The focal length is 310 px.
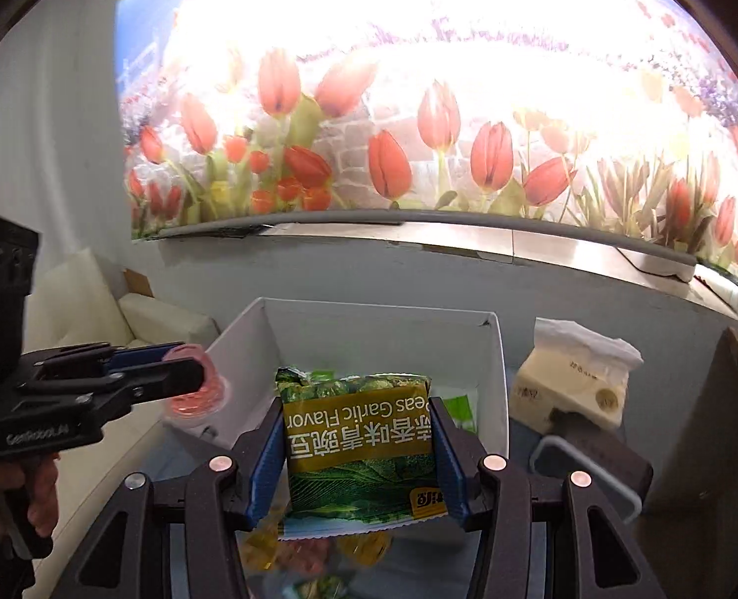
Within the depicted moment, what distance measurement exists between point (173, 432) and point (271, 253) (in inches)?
17.45

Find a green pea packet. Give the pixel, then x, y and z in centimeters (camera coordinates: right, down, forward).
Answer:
(357, 444), at (-0.4, 5.1, 9.8)

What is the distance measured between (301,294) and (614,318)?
0.59 meters

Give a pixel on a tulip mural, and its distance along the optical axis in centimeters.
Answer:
[410, 132], 36.8 centimeters

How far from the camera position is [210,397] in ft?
0.47

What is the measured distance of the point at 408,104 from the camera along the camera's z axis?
346 mm

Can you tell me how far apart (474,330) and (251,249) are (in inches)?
19.64

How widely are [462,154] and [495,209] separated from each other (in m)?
0.09

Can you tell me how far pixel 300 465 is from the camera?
0.09 meters

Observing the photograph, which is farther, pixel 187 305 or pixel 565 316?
pixel 187 305

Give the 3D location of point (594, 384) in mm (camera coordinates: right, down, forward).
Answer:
(241, 83, 248)

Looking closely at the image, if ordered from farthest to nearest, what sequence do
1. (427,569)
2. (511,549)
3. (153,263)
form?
(153,263)
(427,569)
(511,549)

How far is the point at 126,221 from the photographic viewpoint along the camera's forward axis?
0.83m

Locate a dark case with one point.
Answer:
(605, 462)

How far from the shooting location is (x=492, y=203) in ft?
1.27

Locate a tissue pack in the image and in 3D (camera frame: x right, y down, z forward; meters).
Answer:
[576,374], at (0.223, 0.074, 0.263)

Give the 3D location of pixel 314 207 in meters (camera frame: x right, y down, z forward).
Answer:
(-0.087, -0.151, 0.476)

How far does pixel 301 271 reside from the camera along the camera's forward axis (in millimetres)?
593

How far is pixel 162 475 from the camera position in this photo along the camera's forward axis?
26.6 cm

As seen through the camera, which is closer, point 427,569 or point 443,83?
point 427,569

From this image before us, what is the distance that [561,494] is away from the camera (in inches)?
2.35
